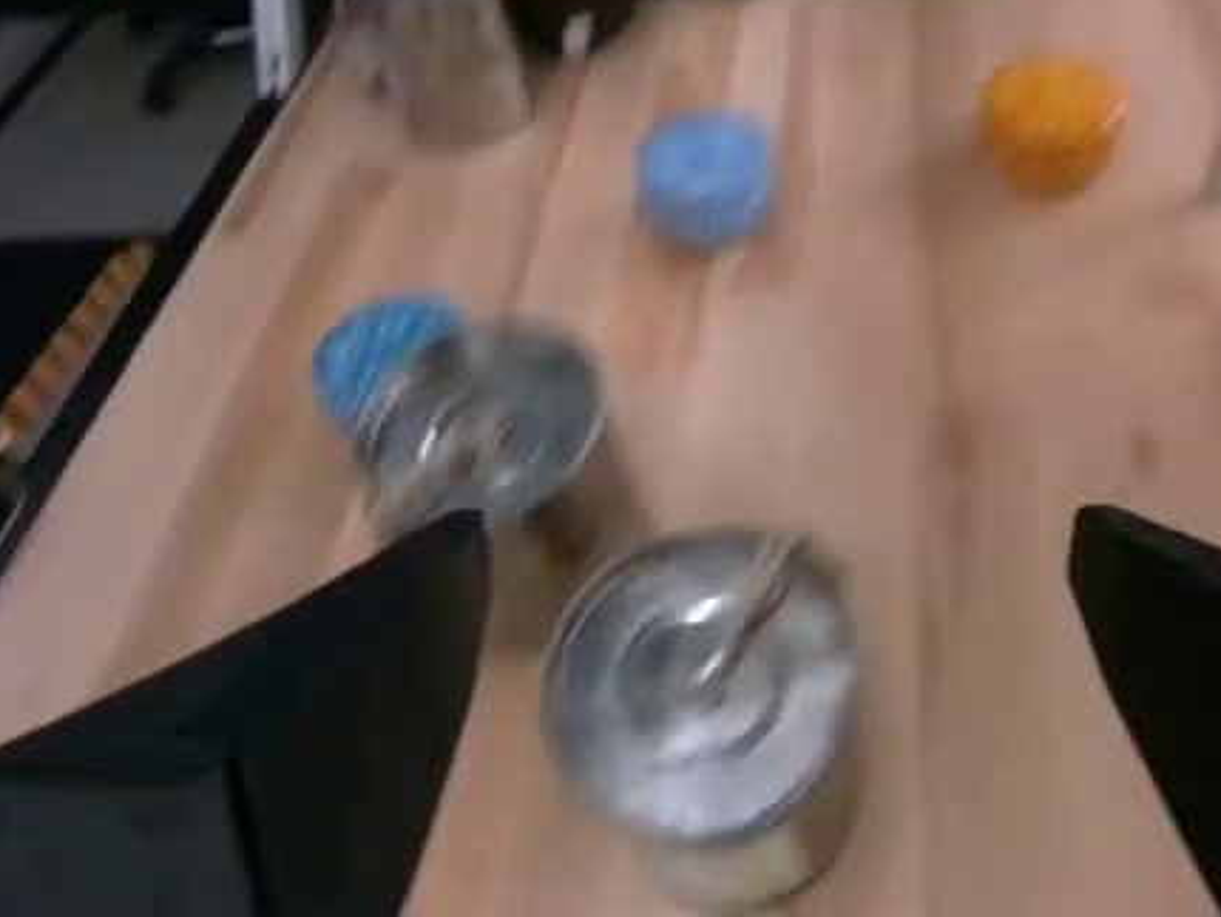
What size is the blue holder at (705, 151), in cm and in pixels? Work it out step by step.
Actual size ≈ 6.0 cm
Opposite edges: (637, 180), (773, 180)
Size in the image = 773 − 637 = 136 px
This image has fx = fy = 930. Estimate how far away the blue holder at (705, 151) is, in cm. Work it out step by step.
Depth = focal length × actual size ÷ size in the image = 930 × 6.0 ÷ 136 = 41.0 cm
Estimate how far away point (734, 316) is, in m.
0.40
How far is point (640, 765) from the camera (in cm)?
20.8
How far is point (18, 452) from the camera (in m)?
0.39
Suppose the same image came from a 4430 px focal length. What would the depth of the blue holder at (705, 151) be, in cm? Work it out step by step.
Depth = focal length × actual size ÷ size in the image = 4430 × 6.0 ÷ 136 = 195.4 cm
